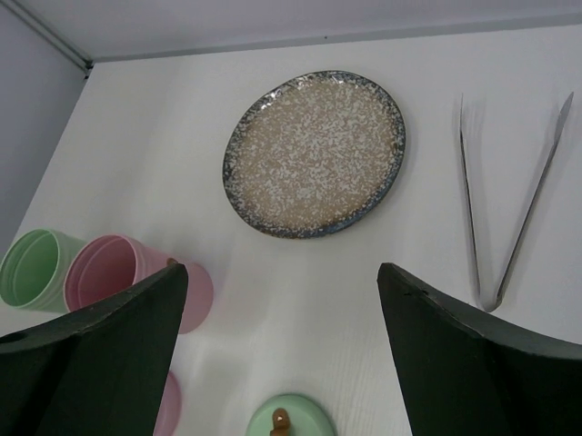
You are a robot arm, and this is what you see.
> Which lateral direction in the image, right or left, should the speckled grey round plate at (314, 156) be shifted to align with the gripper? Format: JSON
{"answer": "left"}
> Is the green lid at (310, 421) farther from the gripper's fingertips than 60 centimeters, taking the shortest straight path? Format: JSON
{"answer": false}
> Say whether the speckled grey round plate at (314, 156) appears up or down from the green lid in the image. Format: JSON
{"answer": "up"}
